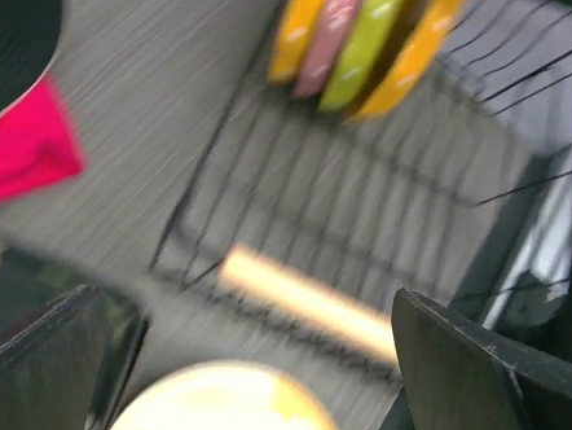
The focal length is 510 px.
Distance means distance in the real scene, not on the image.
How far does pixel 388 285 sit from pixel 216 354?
0.182 m

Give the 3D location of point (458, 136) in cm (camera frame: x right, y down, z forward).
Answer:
(19.8, -8.9, 59.9)

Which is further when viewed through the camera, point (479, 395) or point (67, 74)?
point (67, 74)

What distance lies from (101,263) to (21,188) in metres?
0.086

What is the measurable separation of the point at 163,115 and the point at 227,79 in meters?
0.080

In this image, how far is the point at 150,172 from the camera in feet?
1.488

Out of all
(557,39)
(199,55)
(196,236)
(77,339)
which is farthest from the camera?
(557,39)

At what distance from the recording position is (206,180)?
1.538 ft

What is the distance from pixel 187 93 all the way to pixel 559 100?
1.498ft

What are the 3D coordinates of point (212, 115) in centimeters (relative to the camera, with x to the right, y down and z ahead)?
(-7.1, -9.6, 49.6)

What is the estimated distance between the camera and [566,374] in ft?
0.281

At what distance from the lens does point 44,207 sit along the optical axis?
40.9 centimetres

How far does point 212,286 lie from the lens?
17.20 inches

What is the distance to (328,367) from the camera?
0.451m

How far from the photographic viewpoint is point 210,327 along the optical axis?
1.394 ft

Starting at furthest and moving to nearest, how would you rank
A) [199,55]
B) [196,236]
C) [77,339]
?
[199,55], [196,236], [77,339]

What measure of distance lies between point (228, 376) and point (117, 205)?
0.173m

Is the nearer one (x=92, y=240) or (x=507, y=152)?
(x=92, y=240)

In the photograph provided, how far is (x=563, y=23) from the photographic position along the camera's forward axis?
0.573m

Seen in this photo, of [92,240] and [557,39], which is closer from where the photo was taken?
[92,240]

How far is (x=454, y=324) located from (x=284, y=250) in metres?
0.356

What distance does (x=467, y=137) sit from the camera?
0.604m

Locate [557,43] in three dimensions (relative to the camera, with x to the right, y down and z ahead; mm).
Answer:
(304, -192, 592)
